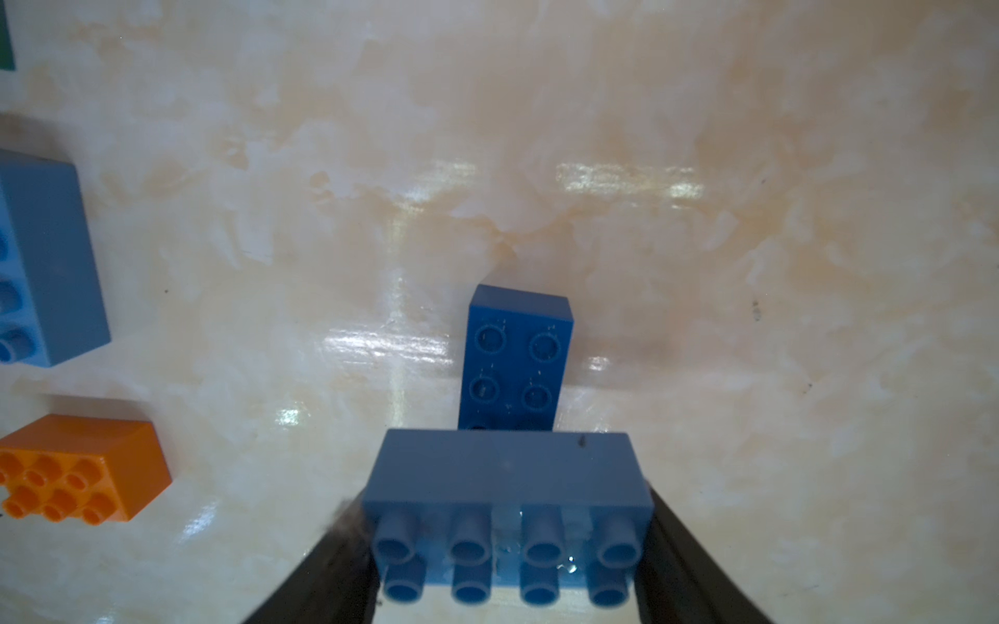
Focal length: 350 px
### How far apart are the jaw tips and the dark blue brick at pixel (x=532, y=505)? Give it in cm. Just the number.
2.8

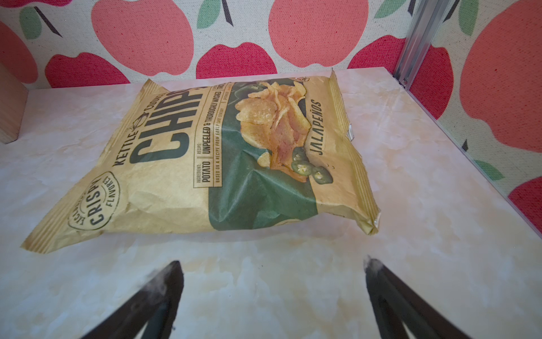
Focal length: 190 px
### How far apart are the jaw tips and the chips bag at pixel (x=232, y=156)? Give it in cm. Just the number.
8.6

